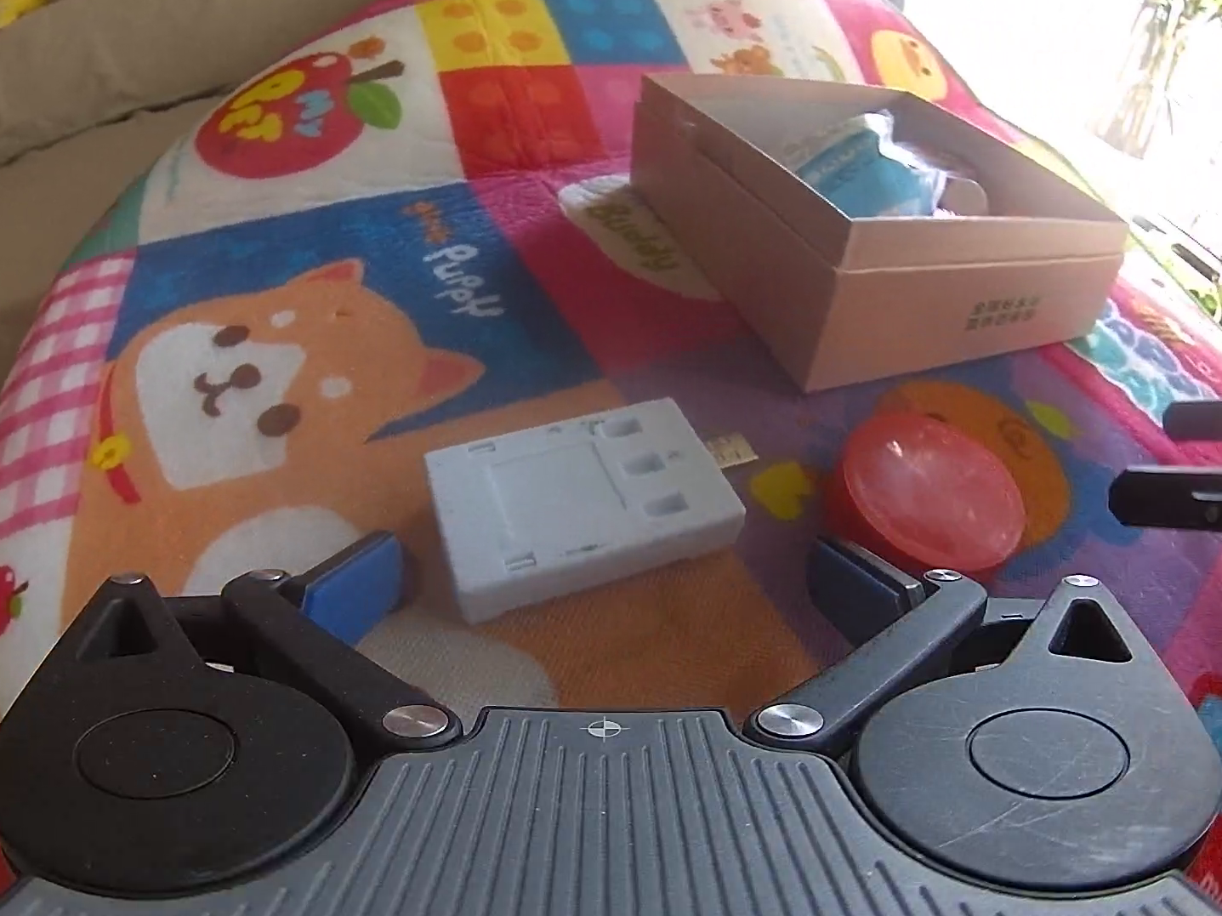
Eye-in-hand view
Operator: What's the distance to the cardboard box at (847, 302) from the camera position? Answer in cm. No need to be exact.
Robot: 20 centimeters.
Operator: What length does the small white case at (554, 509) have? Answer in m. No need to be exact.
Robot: 0.07 meters.
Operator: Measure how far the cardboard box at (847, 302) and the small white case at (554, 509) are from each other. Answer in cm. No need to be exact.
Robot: 12 centimeters.
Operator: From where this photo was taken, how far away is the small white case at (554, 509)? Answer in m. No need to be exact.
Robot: 0.15 meters.
